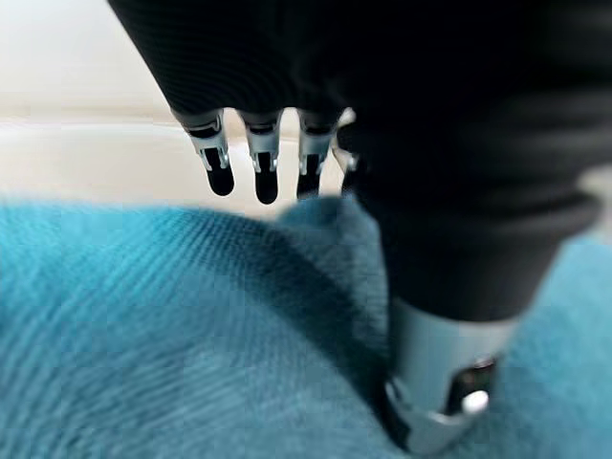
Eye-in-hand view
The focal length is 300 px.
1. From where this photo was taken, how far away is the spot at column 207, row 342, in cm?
8.5
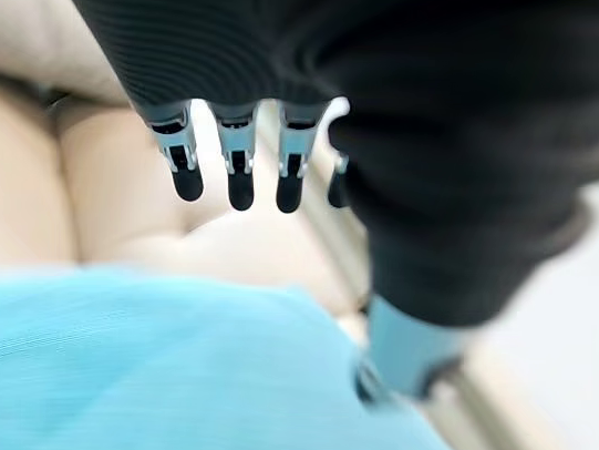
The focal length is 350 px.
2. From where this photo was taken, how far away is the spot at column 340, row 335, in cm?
17.3
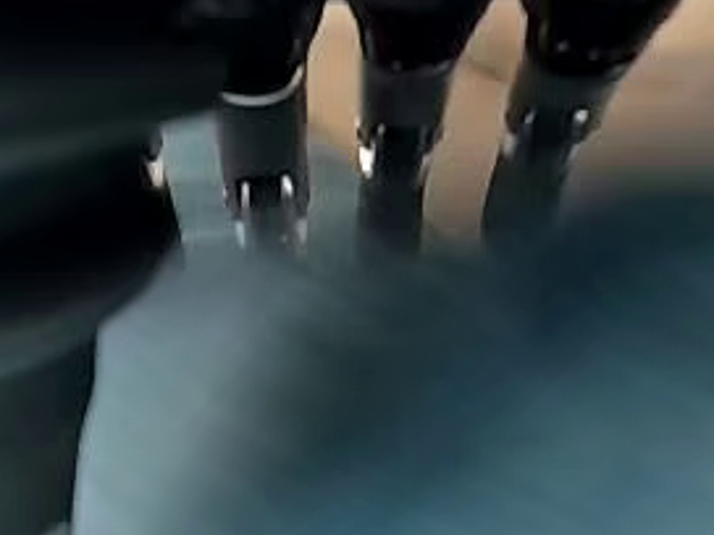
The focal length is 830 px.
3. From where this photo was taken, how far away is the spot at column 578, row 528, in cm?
16.5
